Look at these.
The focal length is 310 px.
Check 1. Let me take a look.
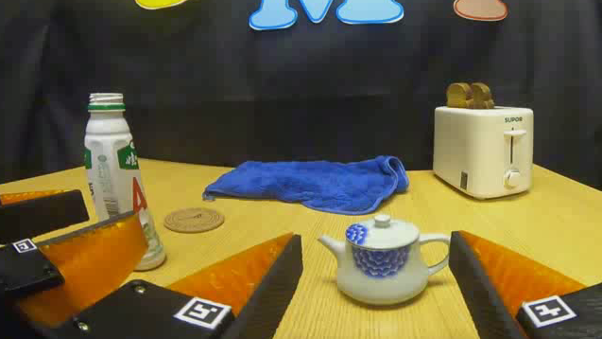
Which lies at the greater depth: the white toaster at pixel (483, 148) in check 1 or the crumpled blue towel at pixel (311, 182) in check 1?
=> the crumpled blue towel
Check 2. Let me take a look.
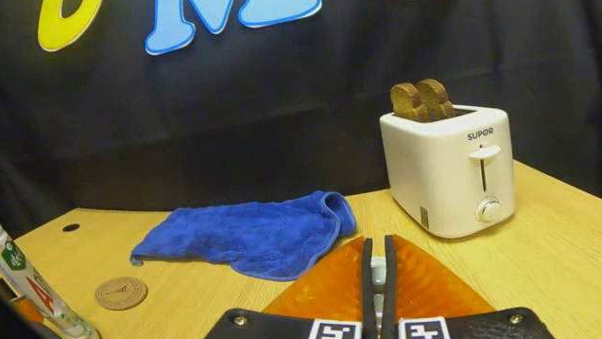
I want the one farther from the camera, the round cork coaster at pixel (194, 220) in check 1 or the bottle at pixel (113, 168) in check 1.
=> the round cork coaster
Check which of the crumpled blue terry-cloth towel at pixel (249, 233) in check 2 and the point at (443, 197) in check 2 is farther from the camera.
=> the crumpled blue terry-cloth towel at pixel (249, 233) in check 2
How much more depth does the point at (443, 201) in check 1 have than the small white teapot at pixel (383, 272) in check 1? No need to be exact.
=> ~236 millimeters
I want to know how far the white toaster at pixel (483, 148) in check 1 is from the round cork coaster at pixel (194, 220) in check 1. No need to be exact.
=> ~439 millimeters
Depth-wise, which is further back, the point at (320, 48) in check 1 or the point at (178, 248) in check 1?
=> the point at (320, 48) in check 1
